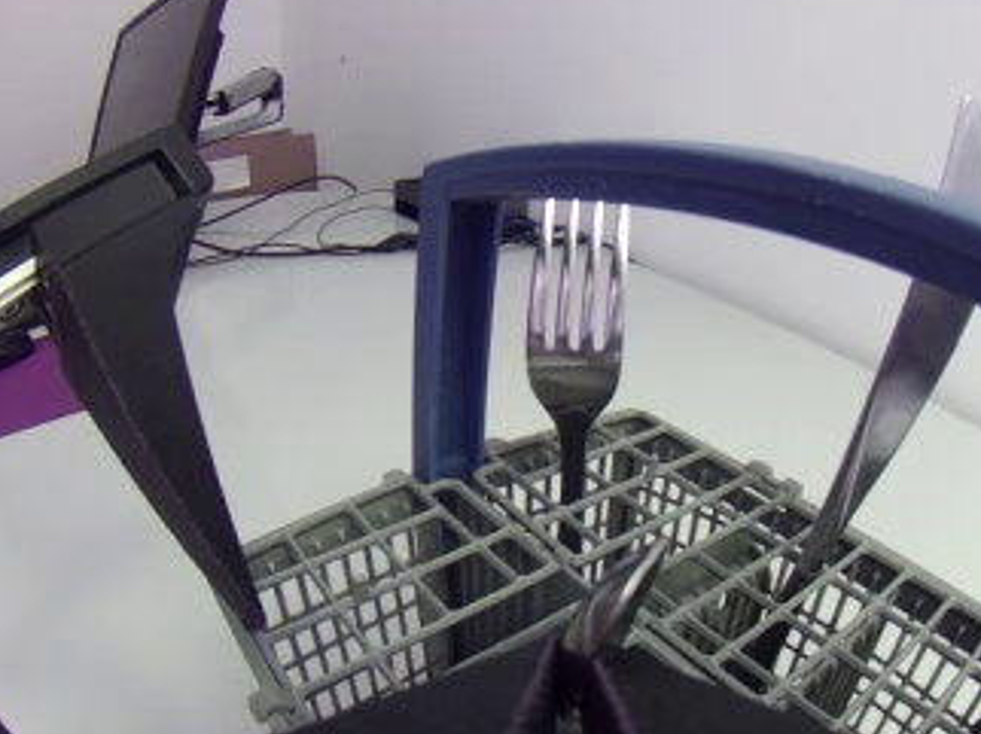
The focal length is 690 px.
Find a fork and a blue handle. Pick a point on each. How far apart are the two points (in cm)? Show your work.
Fork: at (568, 336), depth ≈ 16.3 cm
Blue handle: at (888, 220), depth ≈ 6.5 cm
Gap across the image ≈ 3.6 cm
Depth gap = 16.3 - 6.5 = 9.8 cm
Distance = √(gap across the image² + depth gap²) = √(3.6² + 9.8²) = 10.4 cm
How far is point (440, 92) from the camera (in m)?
1.152
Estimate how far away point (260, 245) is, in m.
0.885
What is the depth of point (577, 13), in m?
0.790
